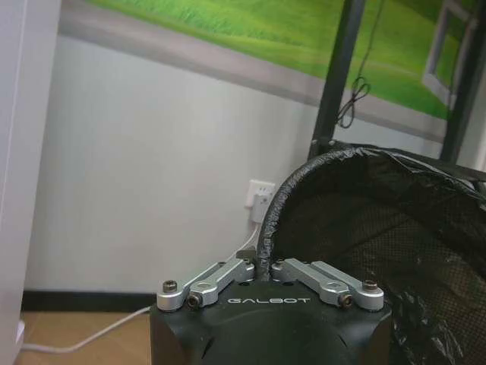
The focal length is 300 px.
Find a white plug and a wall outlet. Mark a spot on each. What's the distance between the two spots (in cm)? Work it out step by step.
White plug: pixel (262, 201), depth ≈ 88.4 cm
Wall outlet: pixel (257, 186), depth ≈ 90.0 cm
Offset across the image ≈ 4.5 cm
Depth offset = 90.0 - 88.4 = 1.6 cm
Total distance = √(offset across the image² + depth offset²) = √(4.5² + 1.6²) = 4.8 cm
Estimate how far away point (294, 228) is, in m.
0.253
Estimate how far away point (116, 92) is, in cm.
73.7
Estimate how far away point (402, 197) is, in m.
0.258
